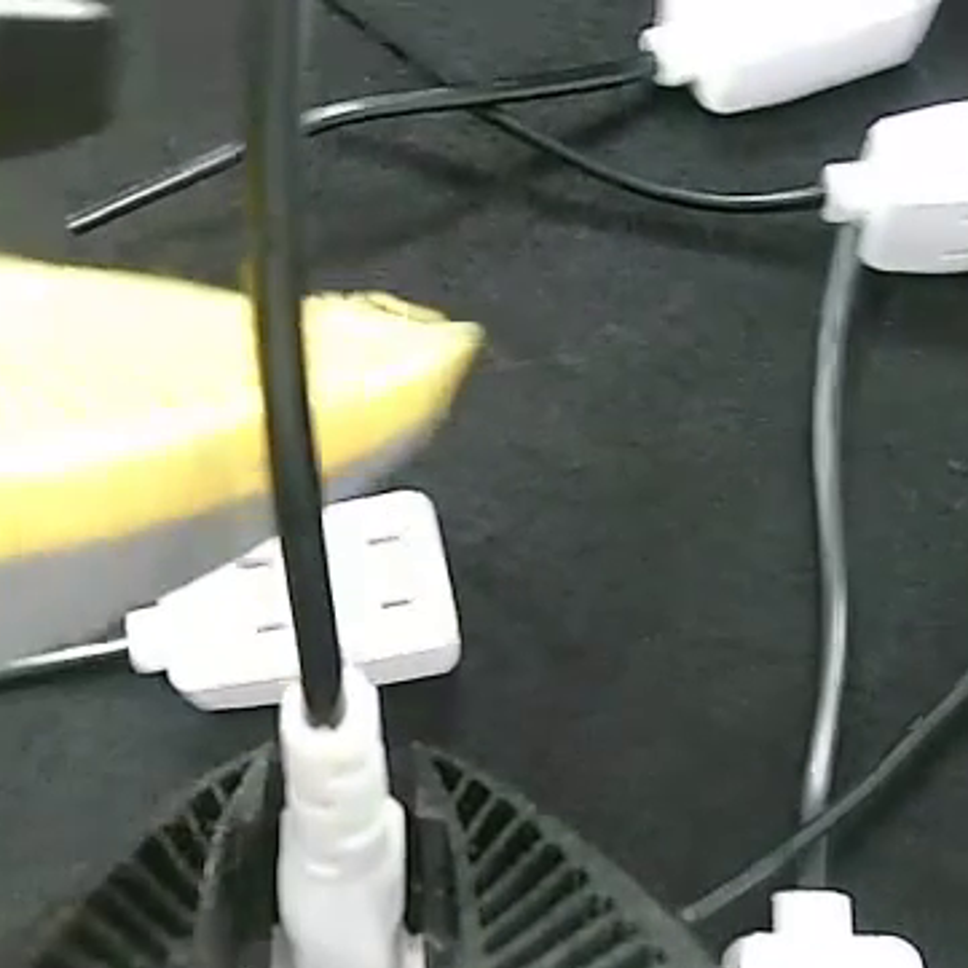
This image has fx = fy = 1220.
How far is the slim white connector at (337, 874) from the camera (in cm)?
11.3
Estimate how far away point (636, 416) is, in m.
0.240
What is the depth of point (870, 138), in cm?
23.8
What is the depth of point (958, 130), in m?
0.229
